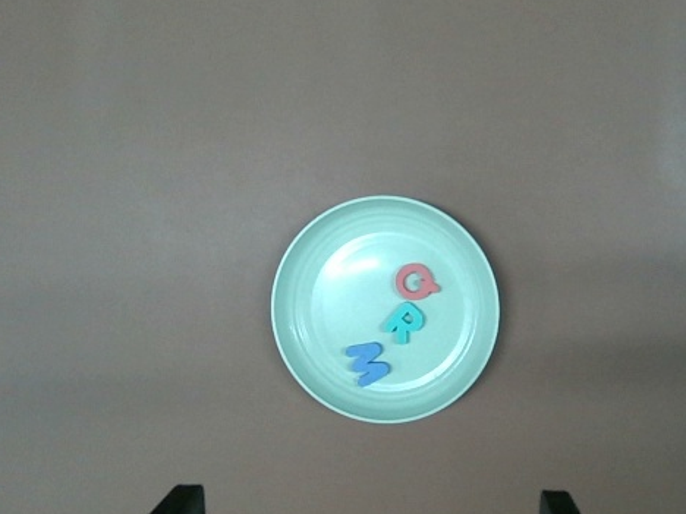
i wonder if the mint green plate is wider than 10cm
Yes.
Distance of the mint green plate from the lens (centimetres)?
Looks like 51.8cm.
